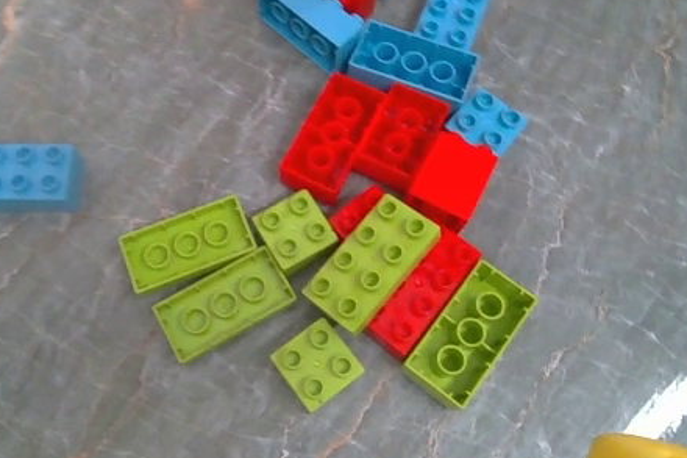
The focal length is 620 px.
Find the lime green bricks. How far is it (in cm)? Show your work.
Position in the image: (370, 260)
Endpoints: (328, 314), (416, 211)
Span in pixels = √((416 - 328)² + (314 - 211)²) = 135 px
Real span ≈ 6.4 cm
Depth = focal length × real span / span in pixels = 620 × 6.4 / 135 = 29.4 cm
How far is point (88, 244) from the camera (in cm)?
32.6
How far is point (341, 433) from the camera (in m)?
0.289
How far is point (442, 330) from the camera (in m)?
0.293
